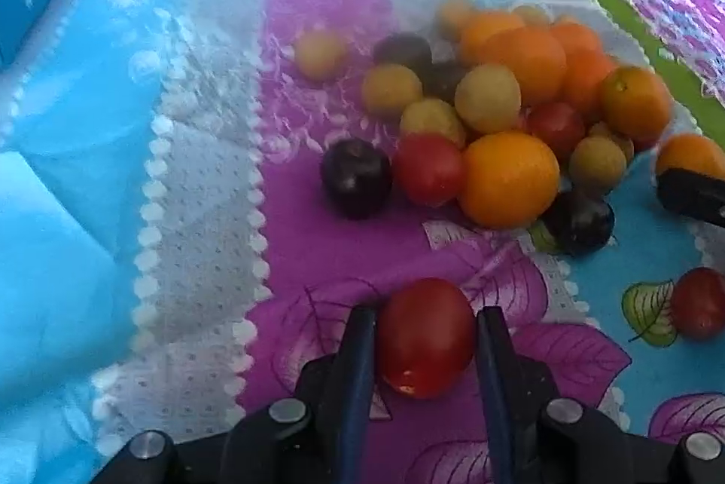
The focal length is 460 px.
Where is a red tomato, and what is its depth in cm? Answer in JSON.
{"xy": [425, 337], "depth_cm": 11.0}
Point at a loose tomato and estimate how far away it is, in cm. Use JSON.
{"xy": [700, 303], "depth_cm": 14.5}
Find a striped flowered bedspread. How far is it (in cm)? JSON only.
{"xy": [217, 111], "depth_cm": 16.3}
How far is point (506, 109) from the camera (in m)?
0.157
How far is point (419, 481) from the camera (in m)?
0.108
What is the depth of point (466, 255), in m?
0.157
